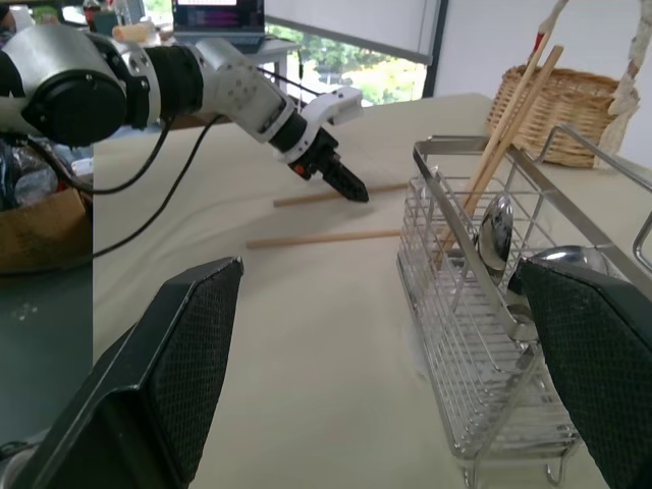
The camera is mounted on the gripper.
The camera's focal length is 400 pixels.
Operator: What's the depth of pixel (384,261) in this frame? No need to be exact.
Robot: about 42 cm
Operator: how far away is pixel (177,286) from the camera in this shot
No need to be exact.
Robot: about 7 cm
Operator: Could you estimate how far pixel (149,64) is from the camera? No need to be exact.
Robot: about 32 cm
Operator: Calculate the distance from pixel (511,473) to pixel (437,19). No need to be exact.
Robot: about 117 cm
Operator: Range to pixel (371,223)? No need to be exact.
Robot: about 47 cm
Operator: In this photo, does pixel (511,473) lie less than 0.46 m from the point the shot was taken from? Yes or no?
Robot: yes
